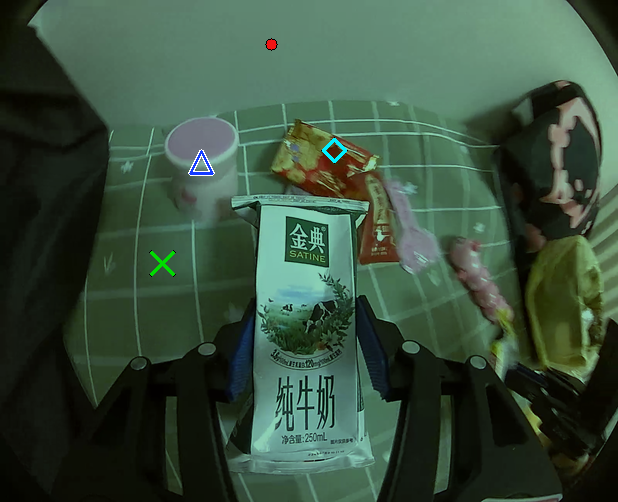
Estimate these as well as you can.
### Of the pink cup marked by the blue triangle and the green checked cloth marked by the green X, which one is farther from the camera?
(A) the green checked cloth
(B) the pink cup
(A) the green checked cloth

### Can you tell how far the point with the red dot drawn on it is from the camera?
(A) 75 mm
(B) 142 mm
(B) 142 mm

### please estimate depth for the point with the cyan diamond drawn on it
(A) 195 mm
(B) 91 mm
(A) 195 mm

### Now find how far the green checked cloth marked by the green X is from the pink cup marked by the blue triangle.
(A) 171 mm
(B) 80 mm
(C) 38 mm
(B) 80 mm

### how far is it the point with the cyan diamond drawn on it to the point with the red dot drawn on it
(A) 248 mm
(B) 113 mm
(B) 113 mm

